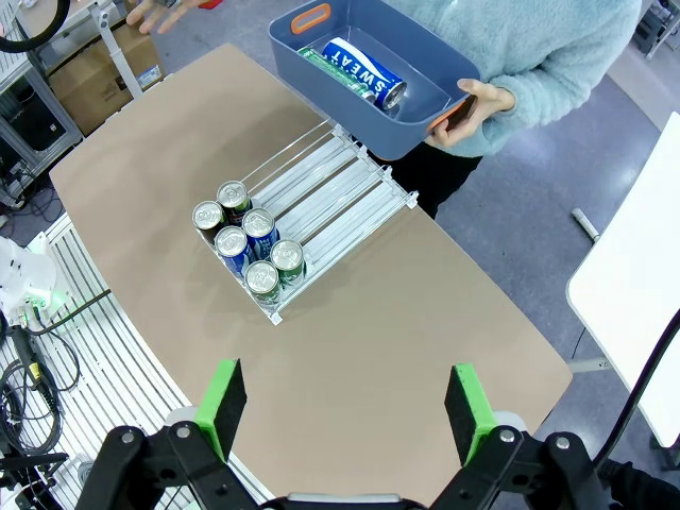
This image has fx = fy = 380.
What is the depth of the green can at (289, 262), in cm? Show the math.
Real size ≈ 4.7 cm
Opposite edges: (274, 266), (304, 260)
Size in the image = √((304 − 274)² + (266 − 260)²) = 31 px
Distance from the camera = focal length × real size ÷ size in the image = 380 × 4.7 ÷ 31 = 57.6 cm
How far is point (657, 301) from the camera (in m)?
0.77
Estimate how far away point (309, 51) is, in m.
0.52
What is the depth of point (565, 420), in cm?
153.4
